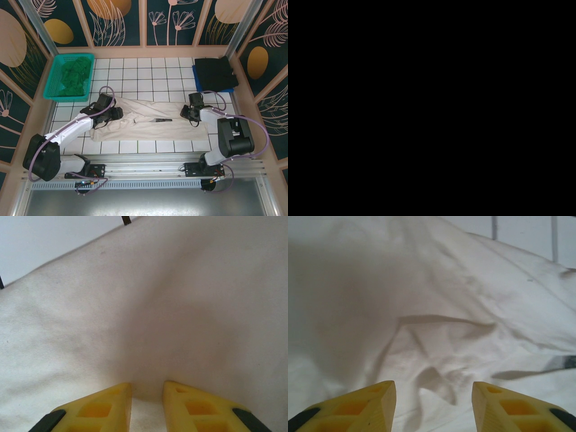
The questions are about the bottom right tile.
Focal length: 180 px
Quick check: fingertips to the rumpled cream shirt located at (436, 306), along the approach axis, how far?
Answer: 102 millimeters.
